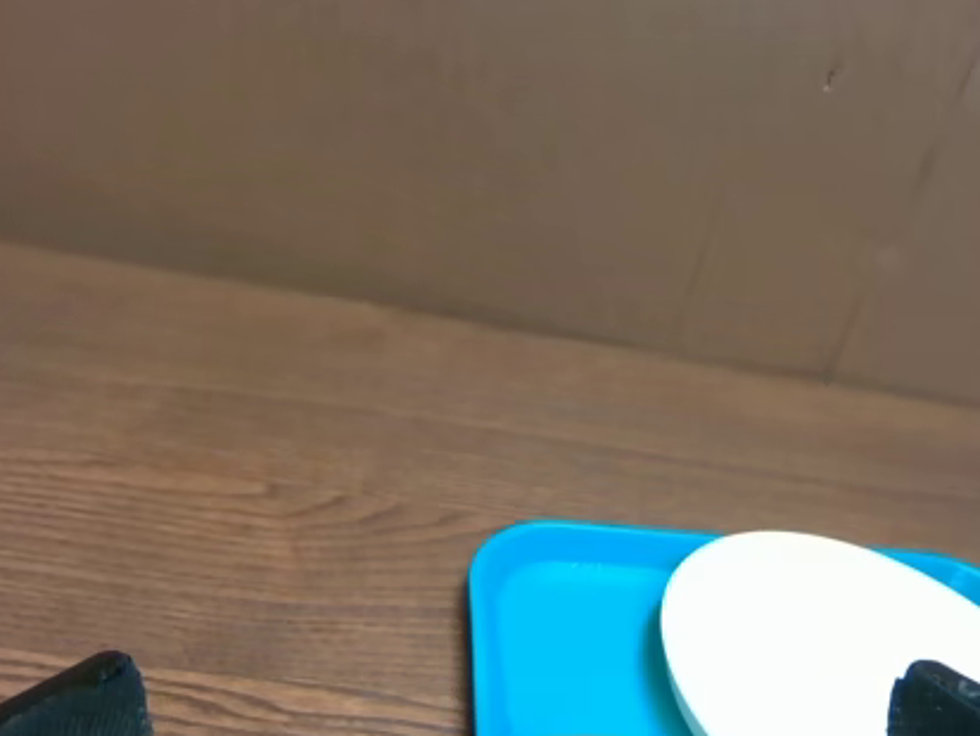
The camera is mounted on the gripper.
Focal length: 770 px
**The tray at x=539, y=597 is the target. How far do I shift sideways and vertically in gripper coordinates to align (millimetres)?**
10mm to the right; 154mm down

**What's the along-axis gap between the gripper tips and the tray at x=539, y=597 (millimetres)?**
Approx. 211mm

